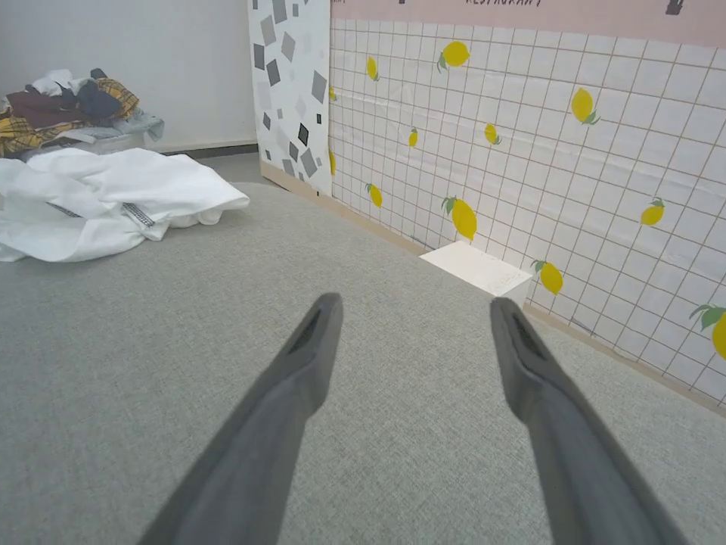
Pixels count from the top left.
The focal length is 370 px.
Guess how far the surface at (588, 291) is from the lens.
(A) 704 mm (B) 399 mm
Answer: A
Check whether the surface at (500, 509) lies at a greater depth than the surface at (71, 169).
(A) Yes (B) No
Answer: B
How far into the scene is the surface at (11, 316), counting from the camera?
(A) 292 mm (B) 484 mm
Answer: A
In this picture, how far from the camera is the surface at (660, 129)?
(A) 2021 mm (B) 536 mm (C) 276 mm (D) 1041 mm
Answer: B
For this image, determine the depth of the surface at (691, 193).
(A) 527 mm (B) 931 mm (C) 1645 mm (D) 2908 mm
Answer: A
what is distance between the surface at (220, 52) and the surface at (71, 169)
(A) 835 mm (B) 1648 mm
Answer: B
camera to the surface at (220, 52) distance pls
(A) 3854 mm (B) 2565 mm (C) 5790 mm (D) 1707 mm
Answer: D
